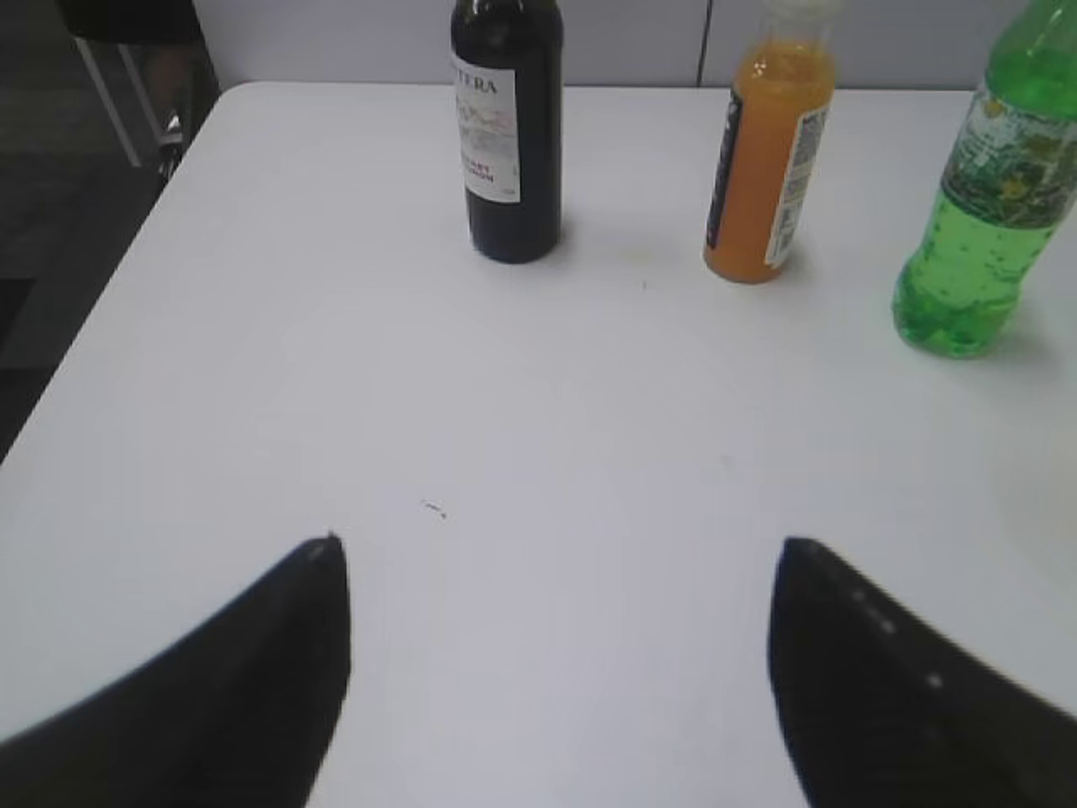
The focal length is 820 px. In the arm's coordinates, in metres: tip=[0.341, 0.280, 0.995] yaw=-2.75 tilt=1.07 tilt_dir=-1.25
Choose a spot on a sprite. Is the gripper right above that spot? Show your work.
Sprite: at (986, 202)
Where the gripper would land: below the image
Error right in the image ≈ 0.205 m
Error up in the image ≈ 0.248 m
Image right, in the arm's axes = (cos(yaw), sin(yaw)) = (cos(-2.75), sin(-2.75)) = (-0.924, -0.382)
Image up, in the arm's axes = (-sin(yaw), cos(yaw)) = (0.382, -0.924)
Move = error right × image right + error up × image up = 0.205 × (-0.924, -0.382) + 0.248 × (0.382, -0.924) = (-0.095, -0.307) m
Goal = tip + move = (0.341, 0.280) + (-0.095, -0.307) = (0.246, -0.027) m
Length of the move = √((-0.095)² + (-0.307)²) = 0.321 m
Lined up (within 0.02 m)? 0.321 ≥ 0.02, so no
